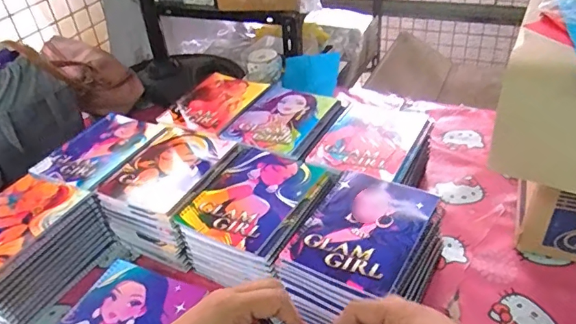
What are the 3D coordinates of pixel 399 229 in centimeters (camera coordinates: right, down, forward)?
(14.7, 8.8, 62.2)

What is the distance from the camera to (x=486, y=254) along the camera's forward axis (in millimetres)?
722

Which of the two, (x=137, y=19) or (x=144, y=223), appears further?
(x=137, y=19)

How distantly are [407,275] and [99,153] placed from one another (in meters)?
0.573

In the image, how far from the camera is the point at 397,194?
2.227 feet

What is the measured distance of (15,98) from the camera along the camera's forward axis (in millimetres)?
889

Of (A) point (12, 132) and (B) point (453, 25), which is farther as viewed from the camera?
(B) point (453, 25)

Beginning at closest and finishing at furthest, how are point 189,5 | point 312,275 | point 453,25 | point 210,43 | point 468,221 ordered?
point 312,275
point 468,221
point 189,5
point 210,43
point 453,25

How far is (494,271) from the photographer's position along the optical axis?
2.281ft

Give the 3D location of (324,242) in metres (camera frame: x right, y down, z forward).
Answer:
(0.048, 0.106, 0.624)

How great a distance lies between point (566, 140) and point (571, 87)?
62 millimetres

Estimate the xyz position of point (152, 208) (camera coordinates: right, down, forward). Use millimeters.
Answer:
(-208, 72, 726)

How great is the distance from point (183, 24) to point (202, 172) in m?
0.937

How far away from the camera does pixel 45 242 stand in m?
0.690

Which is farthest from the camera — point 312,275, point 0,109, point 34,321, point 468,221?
point 0,109

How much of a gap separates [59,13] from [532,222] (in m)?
1.134

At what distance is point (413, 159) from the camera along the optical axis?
2.510 feet

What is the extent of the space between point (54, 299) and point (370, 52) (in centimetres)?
148.0

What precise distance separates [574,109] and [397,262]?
0.271 metres

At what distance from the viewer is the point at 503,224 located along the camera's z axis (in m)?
0.769

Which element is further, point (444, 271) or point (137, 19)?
point (137, 19)

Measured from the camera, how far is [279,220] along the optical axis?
66.6 cm

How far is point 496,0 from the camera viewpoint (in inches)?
67.66
